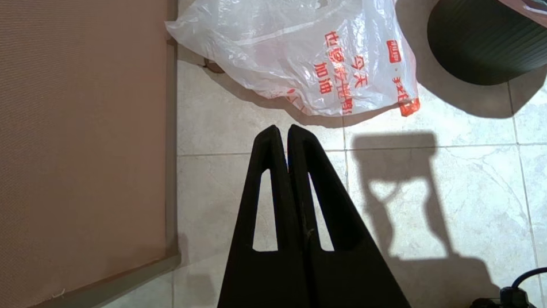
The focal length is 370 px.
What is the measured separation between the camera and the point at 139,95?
515 millimetres

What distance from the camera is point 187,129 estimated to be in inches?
26.73

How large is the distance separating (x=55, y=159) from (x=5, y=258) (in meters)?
0.094

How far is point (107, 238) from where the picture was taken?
410 mm

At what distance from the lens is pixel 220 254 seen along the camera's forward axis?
0.643 metres

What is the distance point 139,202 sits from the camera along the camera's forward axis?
1.632 feet

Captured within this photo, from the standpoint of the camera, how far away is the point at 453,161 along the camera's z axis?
2.241 ft

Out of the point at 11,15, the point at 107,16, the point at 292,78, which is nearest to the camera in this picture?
the point at 11,15

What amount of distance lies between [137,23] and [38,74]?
0.243 meters

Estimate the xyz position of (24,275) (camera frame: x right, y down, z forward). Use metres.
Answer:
(-0.199, 0.097, 0.287)

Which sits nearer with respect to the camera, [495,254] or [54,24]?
[54,24]

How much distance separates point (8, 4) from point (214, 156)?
42.3 centimetres

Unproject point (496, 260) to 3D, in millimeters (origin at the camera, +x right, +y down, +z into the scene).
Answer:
(373, 180, 654)

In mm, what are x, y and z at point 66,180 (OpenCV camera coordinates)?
(-195, 25, 340)

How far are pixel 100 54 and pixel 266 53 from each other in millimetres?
295

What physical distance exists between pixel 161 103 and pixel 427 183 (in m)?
0.476

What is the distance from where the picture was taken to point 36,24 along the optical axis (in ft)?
1.005

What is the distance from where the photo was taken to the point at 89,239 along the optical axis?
0.373 m

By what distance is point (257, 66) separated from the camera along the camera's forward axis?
2.011ft

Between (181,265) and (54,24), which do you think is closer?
(54,24)

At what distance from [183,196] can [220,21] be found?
315 millimetres

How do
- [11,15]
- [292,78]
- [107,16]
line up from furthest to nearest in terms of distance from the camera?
[292,78], [107,16], [11,15]
